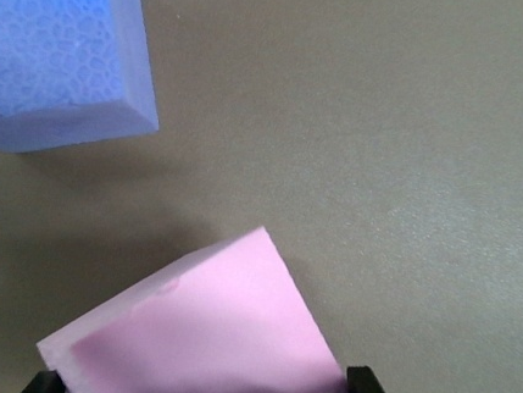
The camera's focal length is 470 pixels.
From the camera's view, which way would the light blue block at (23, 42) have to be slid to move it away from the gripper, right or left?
left
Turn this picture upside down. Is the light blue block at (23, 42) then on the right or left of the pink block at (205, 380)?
right
